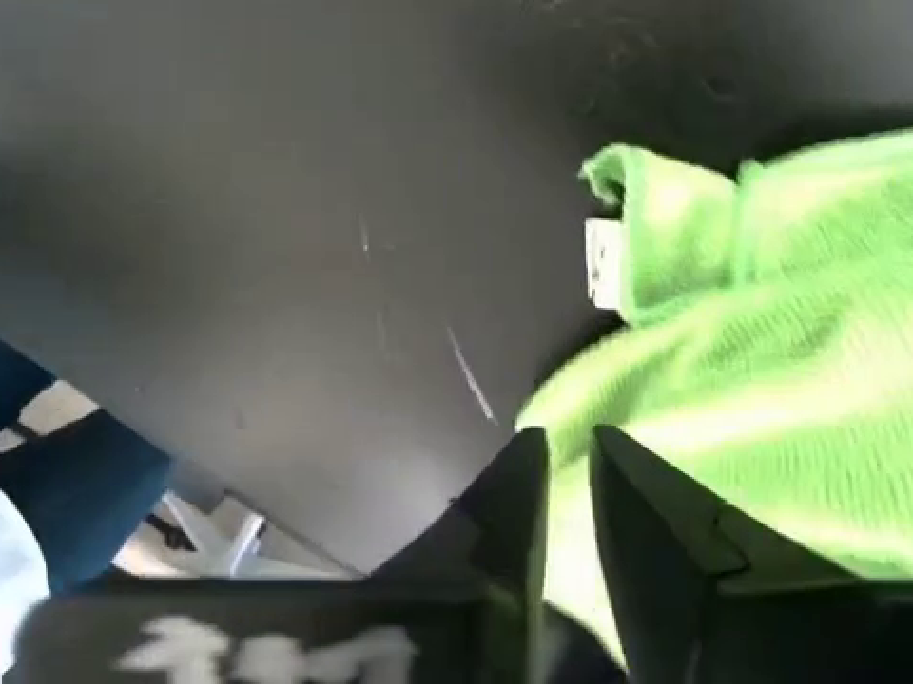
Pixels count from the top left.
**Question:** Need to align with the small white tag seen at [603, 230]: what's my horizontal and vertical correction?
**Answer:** Right: 1.5 centimeters, up: 2.6 centimeters

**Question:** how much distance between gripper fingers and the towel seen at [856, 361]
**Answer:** 6.4 centimeters

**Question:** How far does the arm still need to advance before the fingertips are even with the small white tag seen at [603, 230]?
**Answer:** 7.0 centimeters

